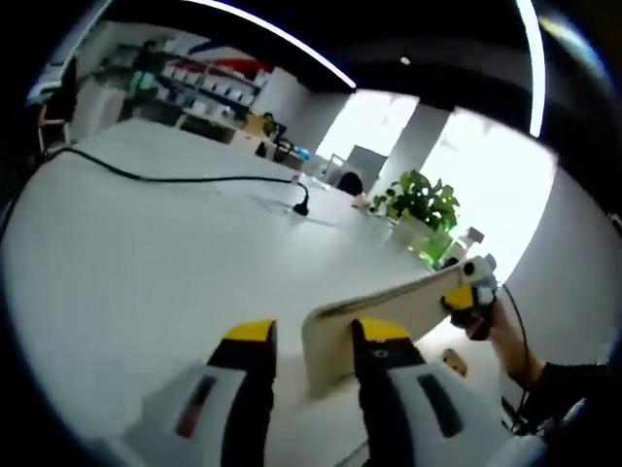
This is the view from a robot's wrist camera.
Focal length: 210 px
Operator: Please give distance of pixel <190, 83> from pixel <260, 63>. [feet]
Robot: 6
Operator: Please report the distance between the lens and pixel <249, 226>. [feet]
Robot: 1
Operator: Depth of pixel <456, 183> from the viewer? [feet]
Robot: 7
Operator: What's the distance from my viewpoint to pixel <190, 83>? [feet]
Robot: 9
Operator: Work out how far pixel <361, 248> is from pixel <456, 183>. [feet]
Robot: 8
Operator: Can you measure pixel <309, 134> to pixel <172, 337>? [feet]
Robot: 16
Operator: Which is closer: pixel <260, 63>, pixel <172, 337>?
Robot: pixel <172, 337>
